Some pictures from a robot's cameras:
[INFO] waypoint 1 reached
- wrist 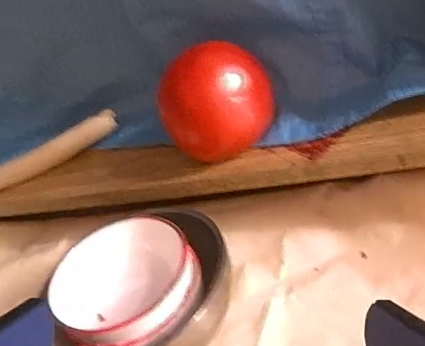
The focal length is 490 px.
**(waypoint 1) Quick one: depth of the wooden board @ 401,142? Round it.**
25 centimetres

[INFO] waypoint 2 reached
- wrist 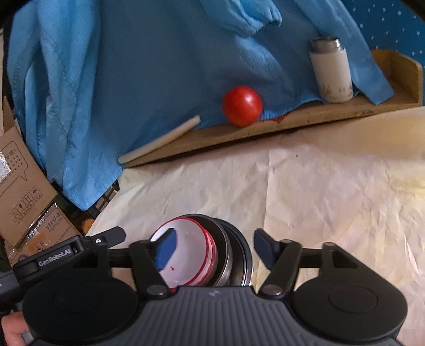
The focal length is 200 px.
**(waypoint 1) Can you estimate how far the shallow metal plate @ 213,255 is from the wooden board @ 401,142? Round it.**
12 centimetres

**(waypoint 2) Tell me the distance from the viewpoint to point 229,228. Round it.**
23 centimetres

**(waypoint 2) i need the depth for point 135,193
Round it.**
46 centimetres

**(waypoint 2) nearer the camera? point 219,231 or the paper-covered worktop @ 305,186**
Point 219,231

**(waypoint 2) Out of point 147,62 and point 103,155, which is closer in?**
Point 147,62

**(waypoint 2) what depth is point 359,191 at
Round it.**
21 centimetres

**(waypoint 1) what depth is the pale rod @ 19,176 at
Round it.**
38 centimetres

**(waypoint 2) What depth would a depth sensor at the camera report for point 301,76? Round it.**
29 centimetres

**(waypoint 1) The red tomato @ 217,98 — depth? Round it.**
27 centimetres

